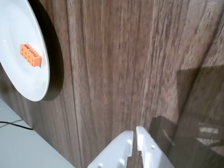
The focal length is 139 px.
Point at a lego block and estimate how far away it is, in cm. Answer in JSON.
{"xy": [30, 54], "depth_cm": 20.9}
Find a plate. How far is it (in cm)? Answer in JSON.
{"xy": [24, 84], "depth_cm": 27.3}
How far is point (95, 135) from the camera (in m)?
0.21
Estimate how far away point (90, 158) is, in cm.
23.6
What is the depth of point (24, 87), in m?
0.27
